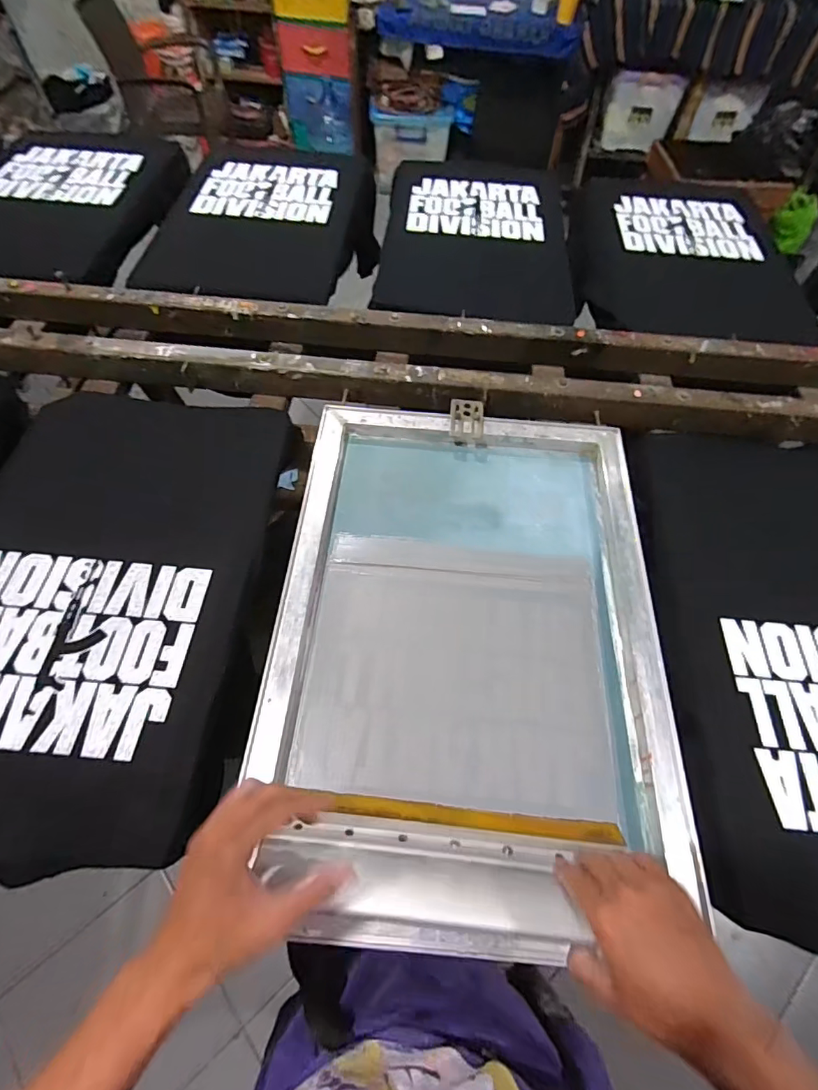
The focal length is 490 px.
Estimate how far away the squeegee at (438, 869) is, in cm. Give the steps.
Opposite edges: (254, 865), (567, 898)
Real span ≈ 29.2 cm
Apparent span = √((567 - 254)² + (898 - 865)²) = 315 px
Distance = focal length · real span / apparent span = 490 · 29.2 / 315 = 45.4 cm
